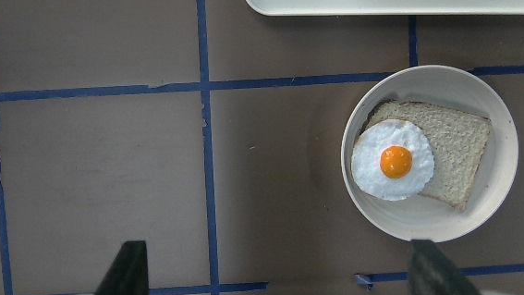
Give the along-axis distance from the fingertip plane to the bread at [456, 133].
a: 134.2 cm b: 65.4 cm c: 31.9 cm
c
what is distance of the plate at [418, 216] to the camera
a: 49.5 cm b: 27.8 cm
a
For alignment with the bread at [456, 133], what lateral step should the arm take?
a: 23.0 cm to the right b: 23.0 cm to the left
a
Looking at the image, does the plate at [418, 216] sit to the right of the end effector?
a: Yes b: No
a
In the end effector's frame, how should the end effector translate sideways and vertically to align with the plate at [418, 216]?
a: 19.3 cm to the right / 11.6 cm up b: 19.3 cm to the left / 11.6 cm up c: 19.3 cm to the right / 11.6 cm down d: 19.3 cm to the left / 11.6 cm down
c
